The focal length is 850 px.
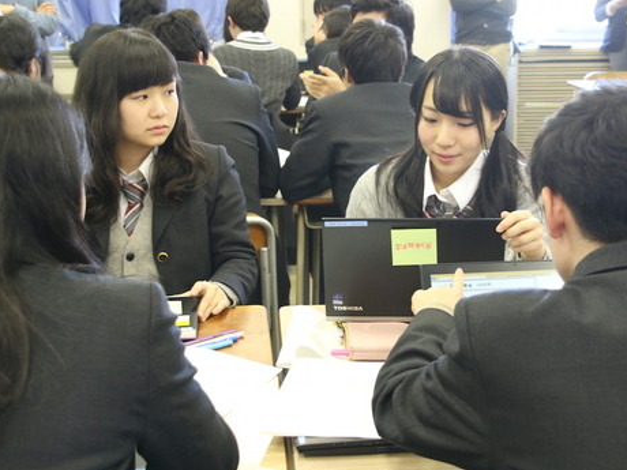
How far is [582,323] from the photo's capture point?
40.8 inches

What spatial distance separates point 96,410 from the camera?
1071 mm

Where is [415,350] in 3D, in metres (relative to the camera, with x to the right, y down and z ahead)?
(0.16, 0.18, 1.30)

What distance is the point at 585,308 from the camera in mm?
1051

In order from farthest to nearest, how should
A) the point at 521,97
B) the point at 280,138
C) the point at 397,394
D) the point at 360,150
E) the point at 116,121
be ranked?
the point at 521,97 → the point at 280,138 → the point at 360,150 → the point at 116,121 → the point at 397,394

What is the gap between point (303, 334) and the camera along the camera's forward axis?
5.99 ft

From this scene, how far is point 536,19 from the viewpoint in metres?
7.42

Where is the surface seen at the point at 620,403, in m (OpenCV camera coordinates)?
(0.37, 0.21, 1.02)

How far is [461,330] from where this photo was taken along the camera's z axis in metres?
1.08

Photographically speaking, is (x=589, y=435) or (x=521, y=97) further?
(x=521, y=97)

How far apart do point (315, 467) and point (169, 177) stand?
999mm

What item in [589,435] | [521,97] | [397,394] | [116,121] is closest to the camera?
[589,435]

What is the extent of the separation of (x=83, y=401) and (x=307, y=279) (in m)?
2.49

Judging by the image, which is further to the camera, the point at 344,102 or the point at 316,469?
the point at 344,102

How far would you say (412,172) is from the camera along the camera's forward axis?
7.04 ft

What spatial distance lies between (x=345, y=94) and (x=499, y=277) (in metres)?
1.72

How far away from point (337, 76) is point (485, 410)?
2878mm

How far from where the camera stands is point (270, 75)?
14.9ft

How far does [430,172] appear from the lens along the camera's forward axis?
2139 millimetres

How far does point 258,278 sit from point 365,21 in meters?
1.48

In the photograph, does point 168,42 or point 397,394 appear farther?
point 168,42

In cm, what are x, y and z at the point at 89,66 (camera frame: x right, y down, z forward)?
(-54, -41, 207)

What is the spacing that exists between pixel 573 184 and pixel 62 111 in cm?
70
